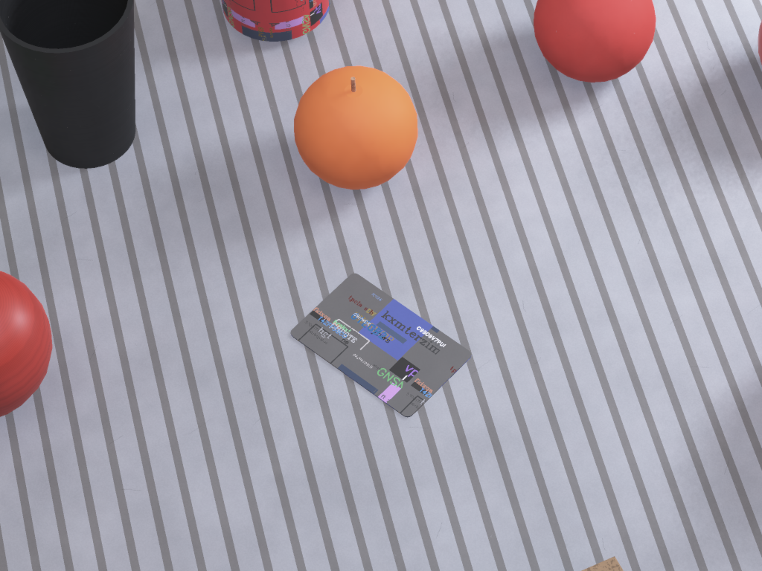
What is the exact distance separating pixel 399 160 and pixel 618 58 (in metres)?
0.14

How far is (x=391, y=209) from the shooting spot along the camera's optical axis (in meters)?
1.40

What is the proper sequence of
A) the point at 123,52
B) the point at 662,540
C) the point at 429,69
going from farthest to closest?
the point at 429,69 > the point at 123,52 > the point at 662,540

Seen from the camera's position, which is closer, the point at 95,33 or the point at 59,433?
the point at 59,433

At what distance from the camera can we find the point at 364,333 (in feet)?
4.42

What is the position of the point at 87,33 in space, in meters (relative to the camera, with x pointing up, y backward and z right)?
(0.143, -1.412, -0.167)

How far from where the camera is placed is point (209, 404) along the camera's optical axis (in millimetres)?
1325

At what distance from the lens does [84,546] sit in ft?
4.19

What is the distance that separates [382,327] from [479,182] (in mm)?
114

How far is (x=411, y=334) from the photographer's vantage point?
1.35 metres

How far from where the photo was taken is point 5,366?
1.27m

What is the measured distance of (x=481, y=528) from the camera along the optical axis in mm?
1276

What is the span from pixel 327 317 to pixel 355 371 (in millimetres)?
39

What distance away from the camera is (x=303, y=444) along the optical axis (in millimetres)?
1309

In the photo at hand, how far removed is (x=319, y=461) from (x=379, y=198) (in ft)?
0.58

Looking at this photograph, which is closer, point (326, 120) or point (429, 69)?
point (326, 120)

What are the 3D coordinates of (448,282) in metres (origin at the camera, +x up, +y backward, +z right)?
(0.001, -1.367, 0.037)
